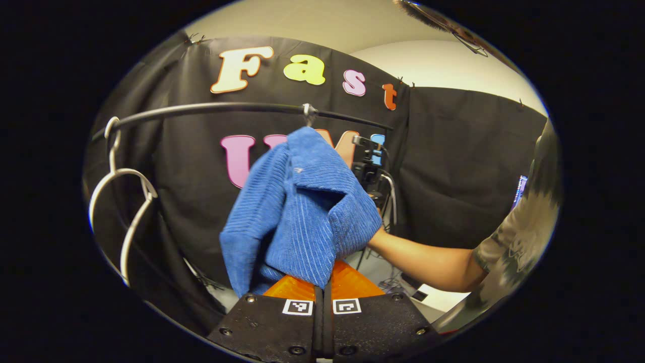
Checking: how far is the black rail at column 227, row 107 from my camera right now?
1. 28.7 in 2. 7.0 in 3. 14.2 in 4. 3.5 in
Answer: 2
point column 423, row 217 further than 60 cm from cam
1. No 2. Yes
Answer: 2
